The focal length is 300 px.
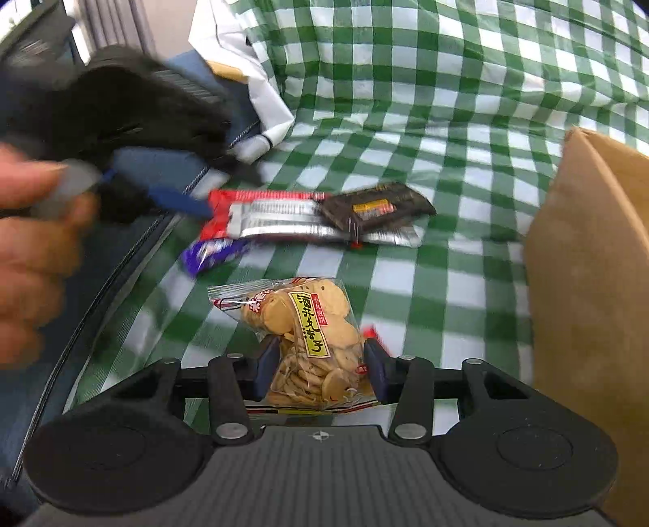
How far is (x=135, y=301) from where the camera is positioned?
0.209 metres

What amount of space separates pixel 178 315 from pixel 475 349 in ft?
0.772

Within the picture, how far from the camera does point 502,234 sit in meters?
0.253

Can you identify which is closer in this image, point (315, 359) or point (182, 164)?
point (315, 359)

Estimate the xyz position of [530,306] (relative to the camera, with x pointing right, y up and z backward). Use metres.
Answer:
(0.171, -0.028, -0.205)

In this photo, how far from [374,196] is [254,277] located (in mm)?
124

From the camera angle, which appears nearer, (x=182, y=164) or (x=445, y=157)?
(x=182, y=164)

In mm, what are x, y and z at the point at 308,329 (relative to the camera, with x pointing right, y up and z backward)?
(-6, -24, -125)

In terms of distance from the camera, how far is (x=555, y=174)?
0.178m

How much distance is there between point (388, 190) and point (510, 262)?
0.434ft

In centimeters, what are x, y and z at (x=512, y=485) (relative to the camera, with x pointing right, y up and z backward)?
(3.3, -3.7, -3.5)

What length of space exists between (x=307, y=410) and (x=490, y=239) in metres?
0.234

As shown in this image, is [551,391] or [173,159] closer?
[551,391]

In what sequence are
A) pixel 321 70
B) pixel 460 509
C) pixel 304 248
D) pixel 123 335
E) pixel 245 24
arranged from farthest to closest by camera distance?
1. pixel 321 70
2. pixel 245 24
3. pixel 304 248
4. pixel 123 335
5. pixel 460 509

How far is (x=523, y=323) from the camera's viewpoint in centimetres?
20.0

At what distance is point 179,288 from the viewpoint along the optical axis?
24.8 cm

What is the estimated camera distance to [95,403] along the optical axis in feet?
0.178

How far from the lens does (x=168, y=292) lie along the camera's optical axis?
0.234 m

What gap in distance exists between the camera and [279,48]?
0.342 m

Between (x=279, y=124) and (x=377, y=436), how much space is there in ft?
1.139

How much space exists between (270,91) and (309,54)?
0.125 meters

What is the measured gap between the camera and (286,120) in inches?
12.65

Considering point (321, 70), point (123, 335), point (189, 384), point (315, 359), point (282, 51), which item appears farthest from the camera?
point (321, 70)
